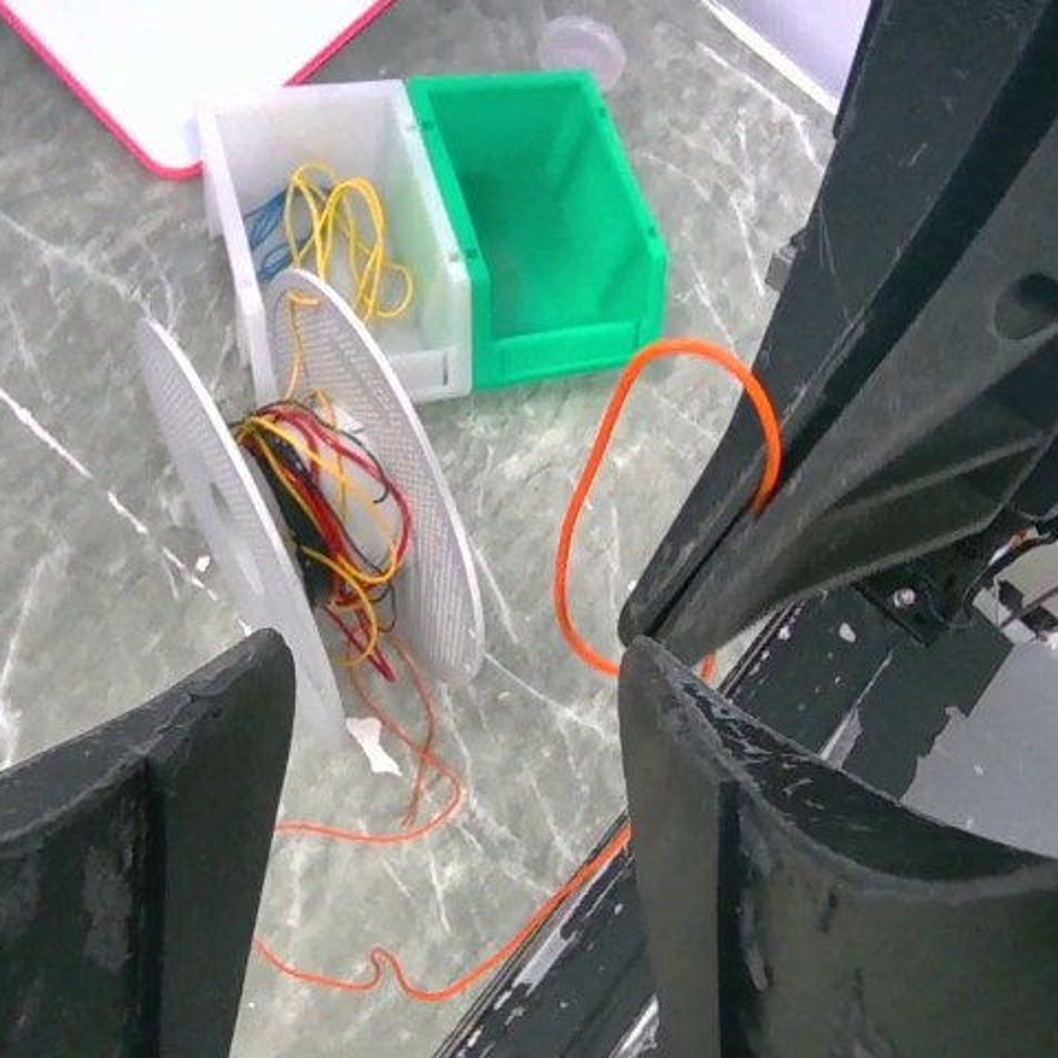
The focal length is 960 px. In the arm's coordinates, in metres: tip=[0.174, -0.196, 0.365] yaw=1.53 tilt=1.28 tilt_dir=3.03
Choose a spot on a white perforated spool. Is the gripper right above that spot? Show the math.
White perforated spool: pixel (342, 364)
Spot straight below the gripper: (314, 830)
Error right in the image ≈ -0.012 m, after correcting for the viewing angle (in raw pixels, the point is right of the landing spot)
Error up in the image ≈ 0.168 m
Image right, in the arm's axes = (cos(yaw), sin(yaw)) = (cos(1.53), sin(1.53)) = (0.041, 0.999)
Image up, in the arm's axes = (-sin(yaw), cos(yaw)) = (-0.999, 0.041)
Move = error right × image right + error up × image up = -0.012 × (0.041, 0.999) + 0.168 × (-0.999, 0.041) = (-0.168, -0.005) m
Goal = tip + move = (0.174, -0.196) + (-0.168, -0.005) = (0.006, -0.201) m
Length of the move = √((-0.168)² + (-0.005)²) = 0.168 m
Lined up (within 0.02 m)? 0.168 ≥ 0.02, so no
